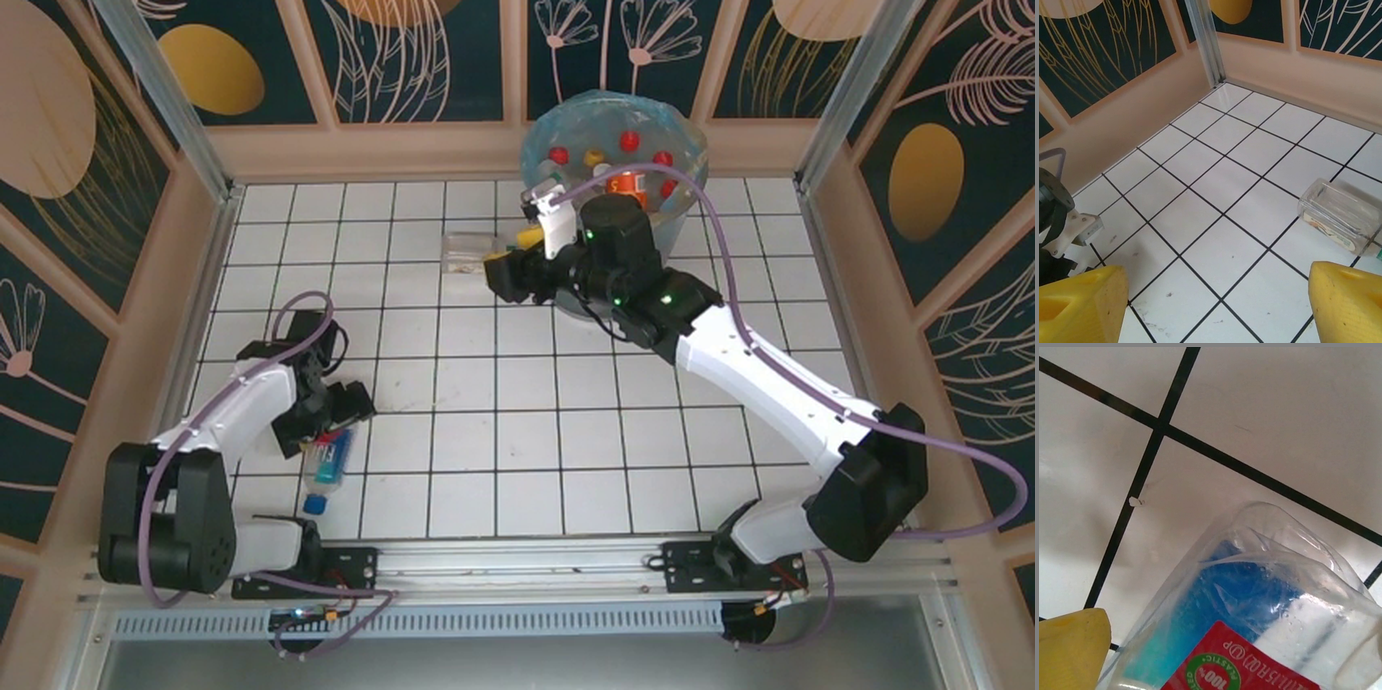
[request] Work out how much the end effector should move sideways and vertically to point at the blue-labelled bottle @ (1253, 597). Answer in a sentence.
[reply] Jog 0.3 cm right and 1.6 cm up.
